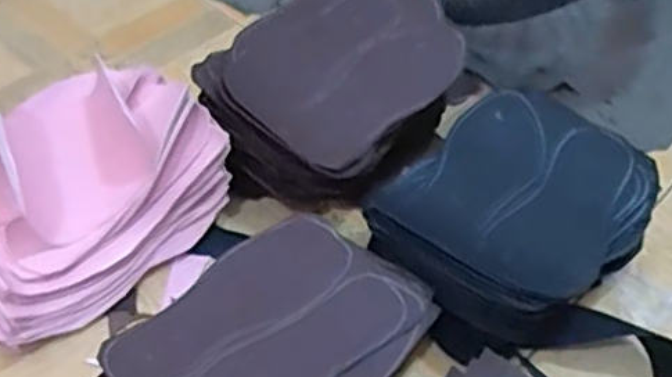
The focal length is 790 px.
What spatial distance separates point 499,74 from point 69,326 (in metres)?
0.590

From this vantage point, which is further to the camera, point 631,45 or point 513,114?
point 631,45

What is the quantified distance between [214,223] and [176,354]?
0.578 feet

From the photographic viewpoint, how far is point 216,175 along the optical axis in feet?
2.526

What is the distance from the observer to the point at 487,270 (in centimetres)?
69.6

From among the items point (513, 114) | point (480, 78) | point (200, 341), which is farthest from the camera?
point (480, 78)

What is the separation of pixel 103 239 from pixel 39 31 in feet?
1.359

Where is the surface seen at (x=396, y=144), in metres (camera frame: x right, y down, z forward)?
(0.066, -0.047, 0.859)

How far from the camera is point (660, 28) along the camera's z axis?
3.549 ft

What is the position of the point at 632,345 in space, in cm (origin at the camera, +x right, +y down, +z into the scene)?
(27.5, 14.6, 74.3)

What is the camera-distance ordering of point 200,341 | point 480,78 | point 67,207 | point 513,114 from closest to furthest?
point 200,341, point 67,207, point 513,114, point 480,78

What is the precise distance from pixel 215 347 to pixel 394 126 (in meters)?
0.292

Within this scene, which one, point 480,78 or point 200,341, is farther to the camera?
point 480,78

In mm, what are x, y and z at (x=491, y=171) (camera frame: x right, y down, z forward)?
(151, -17, 778)

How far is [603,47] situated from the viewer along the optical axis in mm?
1040

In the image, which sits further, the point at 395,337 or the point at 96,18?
the point at 96,18

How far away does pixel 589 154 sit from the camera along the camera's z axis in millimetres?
792

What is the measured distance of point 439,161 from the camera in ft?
2.605

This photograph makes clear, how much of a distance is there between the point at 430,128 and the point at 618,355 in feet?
0.997

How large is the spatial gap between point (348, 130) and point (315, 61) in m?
0.095

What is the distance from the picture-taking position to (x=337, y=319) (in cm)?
67.9

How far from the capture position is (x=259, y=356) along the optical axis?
2.146 ft

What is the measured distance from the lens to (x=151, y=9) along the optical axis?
41.13 inches
